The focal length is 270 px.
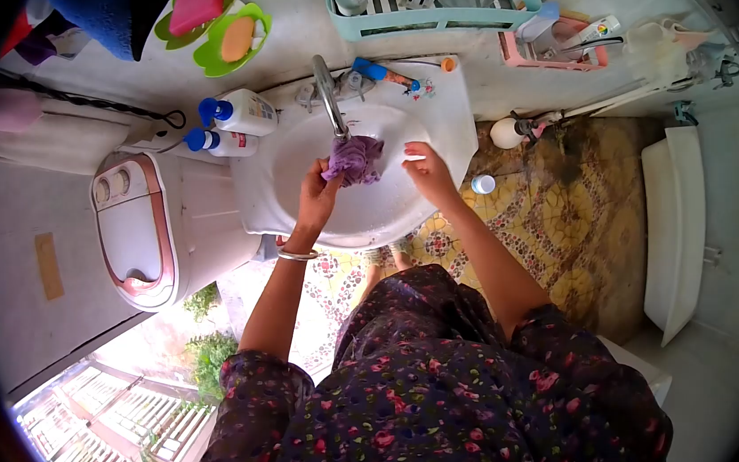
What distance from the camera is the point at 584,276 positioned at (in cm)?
141.0

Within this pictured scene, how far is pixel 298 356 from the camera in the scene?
5.024 ft

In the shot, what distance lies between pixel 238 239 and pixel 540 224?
152.6 cm

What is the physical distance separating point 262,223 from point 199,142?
11.06 inches

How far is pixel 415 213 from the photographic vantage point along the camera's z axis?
2.048 feet

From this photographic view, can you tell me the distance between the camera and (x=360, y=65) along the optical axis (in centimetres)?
50.7

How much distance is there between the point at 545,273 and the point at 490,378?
1532mm

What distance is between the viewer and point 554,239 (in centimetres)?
139.6

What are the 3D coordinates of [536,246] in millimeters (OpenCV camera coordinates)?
(983, 105, 1402)

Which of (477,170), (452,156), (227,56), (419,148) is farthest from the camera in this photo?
(477,170)

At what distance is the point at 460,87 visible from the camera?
54.2 centimetres

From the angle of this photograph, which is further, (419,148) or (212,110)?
(419,148)

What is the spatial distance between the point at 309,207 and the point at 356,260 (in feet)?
3.398

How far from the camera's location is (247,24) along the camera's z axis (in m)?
0.257

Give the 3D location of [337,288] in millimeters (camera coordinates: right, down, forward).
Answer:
(-176, 312, 1452)

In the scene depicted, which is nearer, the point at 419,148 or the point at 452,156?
the point at 419,148

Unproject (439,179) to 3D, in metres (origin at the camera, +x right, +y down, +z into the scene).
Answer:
(0.114, -0.084, 0.429)

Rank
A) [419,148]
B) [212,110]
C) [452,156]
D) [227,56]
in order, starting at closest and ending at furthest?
[227,56]
[212,110]
[419,148]
[452,156]

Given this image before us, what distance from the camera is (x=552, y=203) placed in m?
1.374

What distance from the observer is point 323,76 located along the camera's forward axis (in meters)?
0.336

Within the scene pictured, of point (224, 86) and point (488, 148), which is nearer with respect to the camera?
point (224, 86)

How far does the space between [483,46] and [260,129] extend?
1.781ft

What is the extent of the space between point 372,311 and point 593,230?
1.612m
